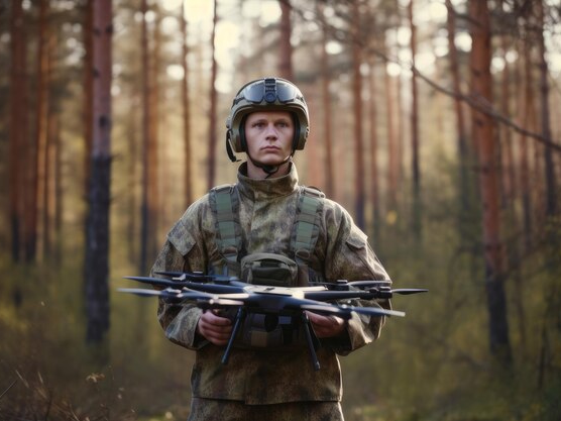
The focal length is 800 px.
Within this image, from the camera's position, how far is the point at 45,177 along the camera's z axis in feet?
79.8

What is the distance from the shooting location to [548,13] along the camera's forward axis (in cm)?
788

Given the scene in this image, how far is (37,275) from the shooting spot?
702 inches

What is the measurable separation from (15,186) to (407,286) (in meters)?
11.4

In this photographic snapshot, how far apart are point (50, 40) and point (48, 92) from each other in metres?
1.57

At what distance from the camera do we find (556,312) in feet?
28.3

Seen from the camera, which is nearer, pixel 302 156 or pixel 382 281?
pixel 382 281

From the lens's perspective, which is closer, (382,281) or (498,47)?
(382,281)

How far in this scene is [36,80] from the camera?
24.0 m

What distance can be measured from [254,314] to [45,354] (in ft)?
21.4

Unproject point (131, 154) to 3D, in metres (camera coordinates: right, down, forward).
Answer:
(-5.69, -2.12, 30.72)

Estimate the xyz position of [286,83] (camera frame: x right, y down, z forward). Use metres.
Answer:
(0.03, -0.66, 4.14)

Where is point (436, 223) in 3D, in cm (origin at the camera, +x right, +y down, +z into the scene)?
(360, 30, 1860)

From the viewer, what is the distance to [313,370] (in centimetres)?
388

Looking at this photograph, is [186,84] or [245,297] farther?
[186,84]

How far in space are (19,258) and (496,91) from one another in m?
17.9

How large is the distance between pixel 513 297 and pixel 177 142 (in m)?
27.6

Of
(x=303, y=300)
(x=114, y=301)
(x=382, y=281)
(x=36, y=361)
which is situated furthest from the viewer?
(x=114, y=301)

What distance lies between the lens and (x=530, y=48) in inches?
326

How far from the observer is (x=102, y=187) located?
13072 millimetres

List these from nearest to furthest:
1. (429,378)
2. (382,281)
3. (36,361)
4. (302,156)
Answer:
(382,281)
(36,361)
(429,378)
(302,156)

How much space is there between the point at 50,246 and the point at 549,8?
2412 cm

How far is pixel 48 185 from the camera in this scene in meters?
26.0
